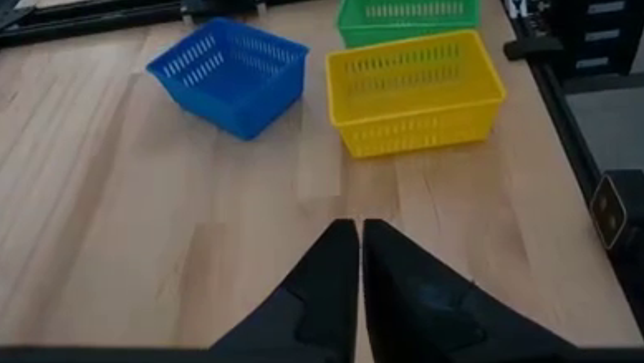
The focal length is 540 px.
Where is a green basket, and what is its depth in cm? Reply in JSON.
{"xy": [406, 5], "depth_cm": 66.0}
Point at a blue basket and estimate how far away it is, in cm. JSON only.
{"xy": [230, 73], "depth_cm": 65.6}
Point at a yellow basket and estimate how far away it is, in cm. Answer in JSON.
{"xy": [414, 88], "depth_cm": 57.1}
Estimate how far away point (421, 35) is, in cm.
58.4
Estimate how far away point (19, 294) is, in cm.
47.4
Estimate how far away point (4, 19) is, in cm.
84.2
